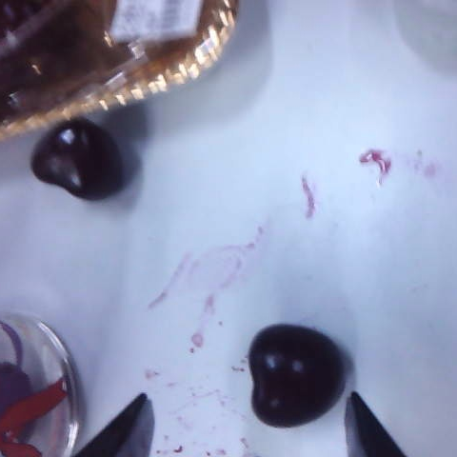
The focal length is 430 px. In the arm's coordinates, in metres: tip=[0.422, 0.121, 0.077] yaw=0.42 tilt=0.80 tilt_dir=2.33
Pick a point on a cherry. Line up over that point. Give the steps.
Cherry: at (294, 373)
Going straight down, the gripper lands at: (286, 380)
Offset right in the image ≈ 0.002 m
Offset up in the image ≈ 0.001 m
Image right, in the arm's axes = (cos(yaw), sin(yaw)) = (cos(0.42), sin(0.42)) = (0.913, 0.408)
Image up, in the arm's axes = (-sin(yaw), cos(yaw)) = (-0.408, 0.913)
Move = offset right × image right + offset up × image up = 0.002 × (0.913, 0.408) + 0.001 × (-0.408, 0.913) = (0.001, 0.002) m
Target = tip + move = (0.422, 0.121) + (0.001, 0.002) = (0.423, 0.123) m
Distance to move = √(0.001² + 0.002²) = 0.002 m
Already lined up (within 0.02 m)? 0.002 < 0.02, so yes
